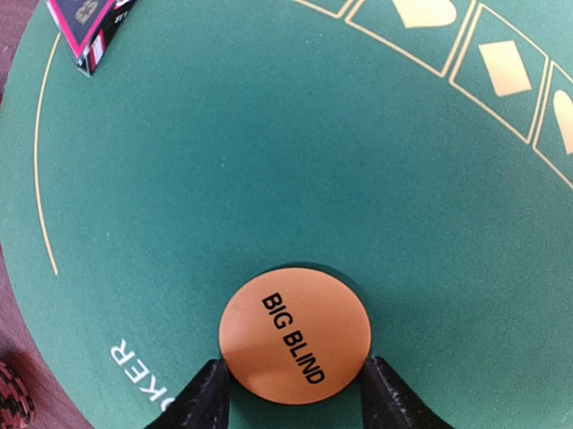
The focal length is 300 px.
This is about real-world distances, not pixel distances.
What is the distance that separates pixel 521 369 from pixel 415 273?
74 millimetres

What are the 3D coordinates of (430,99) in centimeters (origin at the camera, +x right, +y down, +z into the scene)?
(5.0, -4.0, 9.6)

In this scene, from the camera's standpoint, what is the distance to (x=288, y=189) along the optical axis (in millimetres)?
96

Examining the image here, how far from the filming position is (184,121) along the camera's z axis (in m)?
0.098

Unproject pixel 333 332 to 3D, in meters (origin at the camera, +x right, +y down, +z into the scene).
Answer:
(0.013, 0.037, 0.087)

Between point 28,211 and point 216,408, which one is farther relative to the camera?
point 28,211

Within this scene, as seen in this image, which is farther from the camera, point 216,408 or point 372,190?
point 372,190

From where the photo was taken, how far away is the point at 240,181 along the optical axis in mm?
96

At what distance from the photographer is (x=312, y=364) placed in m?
0.086

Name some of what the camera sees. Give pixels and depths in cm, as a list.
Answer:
- green mat [268,161]: 9.7 cm
- Big Blind button [295,336]: 8.7 cm

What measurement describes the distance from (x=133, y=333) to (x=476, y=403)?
13.9 cm

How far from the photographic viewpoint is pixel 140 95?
0.098m

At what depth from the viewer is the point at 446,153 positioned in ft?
0.313

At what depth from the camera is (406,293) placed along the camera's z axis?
3.71 inches

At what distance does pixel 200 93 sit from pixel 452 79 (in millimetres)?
93

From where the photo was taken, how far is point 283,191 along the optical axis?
0.315ft
